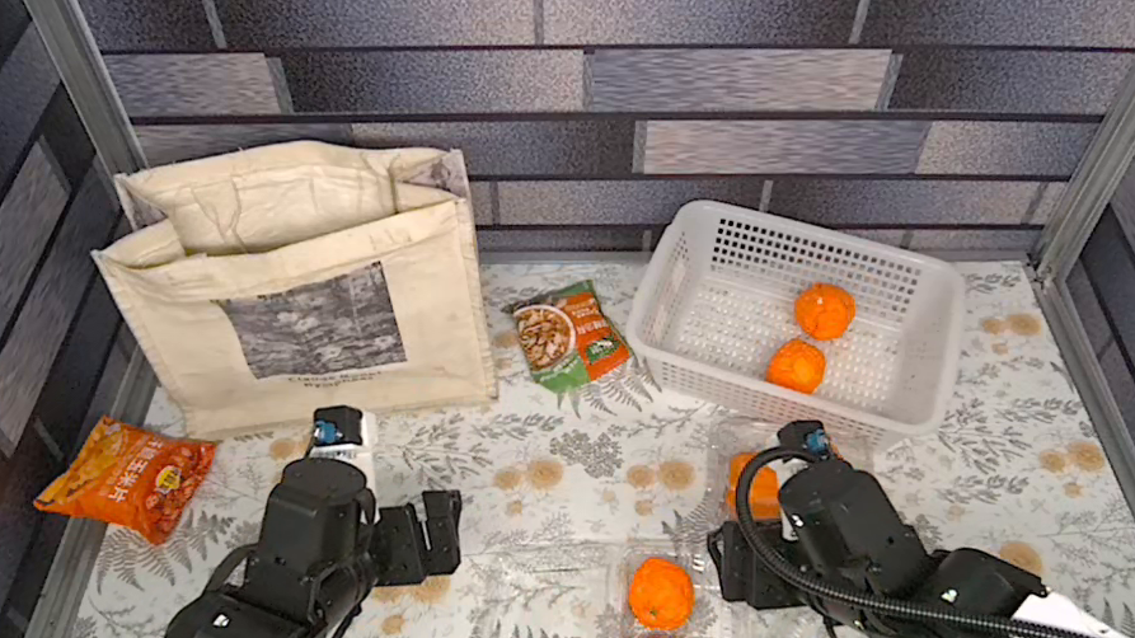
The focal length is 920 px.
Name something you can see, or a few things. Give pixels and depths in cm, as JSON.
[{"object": "white plastic mesh basket", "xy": [892, 373], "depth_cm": 111.5}, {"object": "green red snack packet", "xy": [577, 352], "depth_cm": 112.6}]
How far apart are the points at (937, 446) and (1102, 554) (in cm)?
19.4
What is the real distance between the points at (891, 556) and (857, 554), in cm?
2.3
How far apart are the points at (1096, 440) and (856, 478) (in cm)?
60.3
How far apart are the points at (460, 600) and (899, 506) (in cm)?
48.1
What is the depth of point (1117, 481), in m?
1.030
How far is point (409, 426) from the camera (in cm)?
107.0
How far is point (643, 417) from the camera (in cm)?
107.6
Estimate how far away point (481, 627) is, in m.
0.916
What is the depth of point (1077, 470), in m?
1.030
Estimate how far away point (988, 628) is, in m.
0.543
